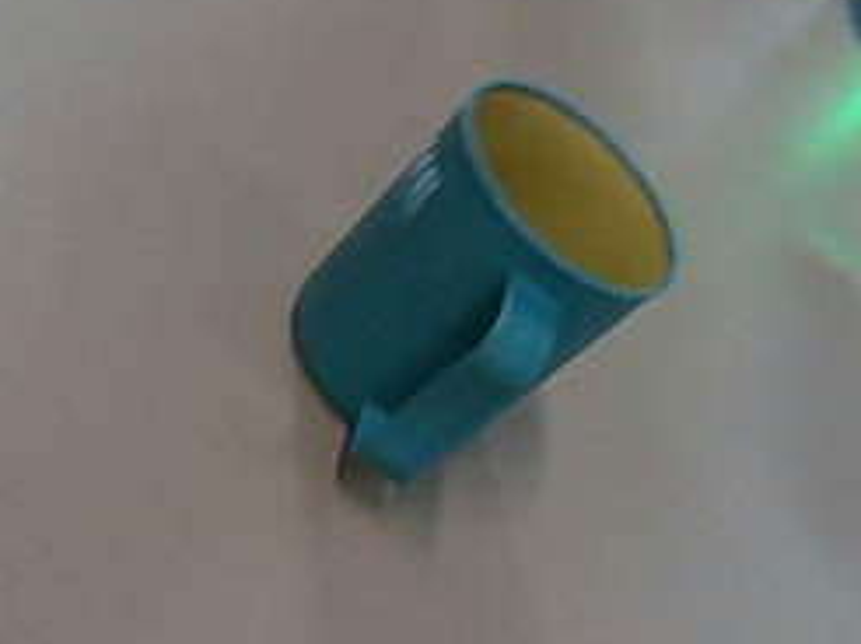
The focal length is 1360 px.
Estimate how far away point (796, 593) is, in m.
0.506
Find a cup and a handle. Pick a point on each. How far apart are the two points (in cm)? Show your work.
Cup: pixel (516, 239), depth ≈ 36.3 cm
Handle: pixel (407, 435), depth ≈ 39.0 cm
Difference across the image ≈ 6.0 cm
Depth difference = 39.0 − 36.3 = 2.7 cm
Straight-line distance = √(difference across the image² + depth difference²) = √(6.0² + 2.7²) = 6.6 cm
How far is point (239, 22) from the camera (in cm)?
53.0
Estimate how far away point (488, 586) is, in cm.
41.8
